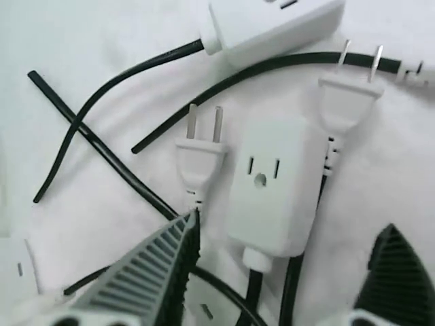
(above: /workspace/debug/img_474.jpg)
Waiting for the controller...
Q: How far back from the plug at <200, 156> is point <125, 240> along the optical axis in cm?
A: 2.1 centimetres.
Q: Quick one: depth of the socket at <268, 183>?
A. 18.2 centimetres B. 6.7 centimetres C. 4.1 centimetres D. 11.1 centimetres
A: D
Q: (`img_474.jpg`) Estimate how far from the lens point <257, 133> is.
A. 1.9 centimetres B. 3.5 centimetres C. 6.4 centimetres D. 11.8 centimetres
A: D
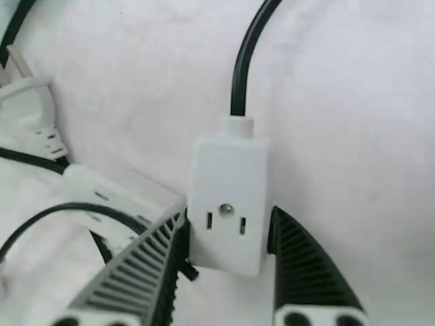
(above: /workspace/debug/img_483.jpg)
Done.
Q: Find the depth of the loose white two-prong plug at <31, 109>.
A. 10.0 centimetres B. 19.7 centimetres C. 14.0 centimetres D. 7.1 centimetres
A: C
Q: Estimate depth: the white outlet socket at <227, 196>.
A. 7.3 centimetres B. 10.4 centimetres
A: B
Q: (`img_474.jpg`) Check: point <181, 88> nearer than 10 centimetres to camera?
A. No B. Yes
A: A
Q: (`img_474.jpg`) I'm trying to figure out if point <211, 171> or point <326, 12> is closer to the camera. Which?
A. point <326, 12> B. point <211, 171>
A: A
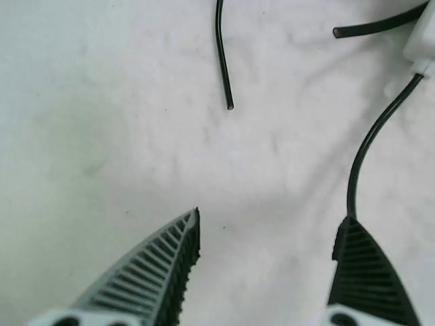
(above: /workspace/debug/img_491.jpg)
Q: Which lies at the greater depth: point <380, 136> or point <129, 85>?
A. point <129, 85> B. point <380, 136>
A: A
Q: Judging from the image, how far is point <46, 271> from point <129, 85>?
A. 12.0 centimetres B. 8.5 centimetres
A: A
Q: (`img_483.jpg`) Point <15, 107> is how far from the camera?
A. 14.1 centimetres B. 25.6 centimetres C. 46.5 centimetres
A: A
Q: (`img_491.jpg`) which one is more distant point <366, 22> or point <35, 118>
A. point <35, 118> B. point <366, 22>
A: A
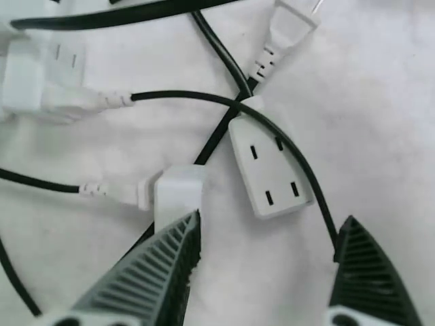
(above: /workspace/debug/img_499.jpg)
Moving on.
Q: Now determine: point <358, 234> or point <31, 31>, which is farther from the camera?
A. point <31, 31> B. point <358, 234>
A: A
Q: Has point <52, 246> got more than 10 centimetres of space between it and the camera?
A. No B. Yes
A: B
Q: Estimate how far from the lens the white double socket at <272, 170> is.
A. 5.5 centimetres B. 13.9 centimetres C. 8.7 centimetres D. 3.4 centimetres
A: B
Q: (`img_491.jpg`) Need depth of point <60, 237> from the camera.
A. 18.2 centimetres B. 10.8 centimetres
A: A
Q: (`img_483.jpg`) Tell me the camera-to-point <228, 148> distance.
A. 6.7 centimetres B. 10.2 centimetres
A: B
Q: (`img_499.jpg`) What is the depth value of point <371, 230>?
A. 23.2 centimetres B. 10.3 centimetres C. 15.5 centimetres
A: C
